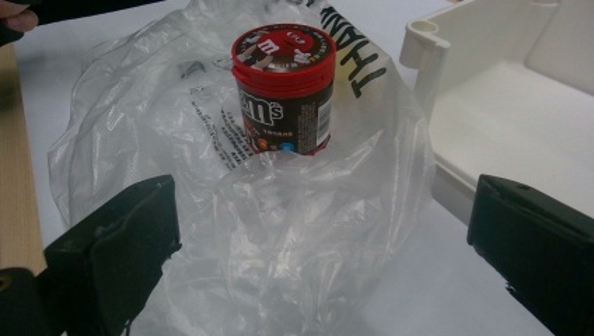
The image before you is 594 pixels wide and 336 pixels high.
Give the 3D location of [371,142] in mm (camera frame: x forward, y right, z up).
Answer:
(176, 44, 15)

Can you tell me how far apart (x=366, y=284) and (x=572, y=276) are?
8.3 centimetres

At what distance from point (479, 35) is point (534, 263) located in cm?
23.5

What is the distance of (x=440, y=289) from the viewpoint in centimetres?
16.2

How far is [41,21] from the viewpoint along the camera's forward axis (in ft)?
1.294

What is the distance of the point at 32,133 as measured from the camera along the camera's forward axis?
0.814 feet

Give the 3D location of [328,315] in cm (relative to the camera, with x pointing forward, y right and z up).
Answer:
(12.8, 1.4, -6.2)

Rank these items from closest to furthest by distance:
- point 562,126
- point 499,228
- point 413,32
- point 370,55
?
point 499,228
point 413,32
point 370,55
point 562,126

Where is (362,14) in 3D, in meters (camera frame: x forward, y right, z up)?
(0.387, 0.084, 0.195)

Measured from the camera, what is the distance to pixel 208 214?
0.517 ft

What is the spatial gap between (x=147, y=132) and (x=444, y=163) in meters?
0.179

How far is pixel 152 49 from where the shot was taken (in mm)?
249

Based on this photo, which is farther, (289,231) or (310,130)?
(310,130)

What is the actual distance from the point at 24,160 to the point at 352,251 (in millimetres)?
251

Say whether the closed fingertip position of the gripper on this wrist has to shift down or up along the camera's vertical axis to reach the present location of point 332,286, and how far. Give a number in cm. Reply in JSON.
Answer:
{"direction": "down", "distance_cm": 4.6}

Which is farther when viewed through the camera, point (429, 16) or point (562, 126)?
point (562, 126)

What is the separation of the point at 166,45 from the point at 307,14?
13.6cm

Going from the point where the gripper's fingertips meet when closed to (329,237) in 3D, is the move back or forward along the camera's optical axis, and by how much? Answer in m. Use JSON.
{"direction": "forward", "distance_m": 0.035}

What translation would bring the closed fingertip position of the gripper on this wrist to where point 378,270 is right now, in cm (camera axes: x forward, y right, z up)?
(2.4, 2.8, -4.0)

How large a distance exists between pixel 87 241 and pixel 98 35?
39.3 centimetres

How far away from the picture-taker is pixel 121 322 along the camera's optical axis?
62mm

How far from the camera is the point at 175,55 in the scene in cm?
25.7

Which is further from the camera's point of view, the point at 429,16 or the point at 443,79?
the point at 443,79

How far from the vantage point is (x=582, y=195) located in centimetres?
19.9

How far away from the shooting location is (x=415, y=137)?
0.163 m

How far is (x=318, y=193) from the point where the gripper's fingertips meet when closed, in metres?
0.051

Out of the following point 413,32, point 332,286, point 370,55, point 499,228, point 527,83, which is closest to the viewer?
point 499,228
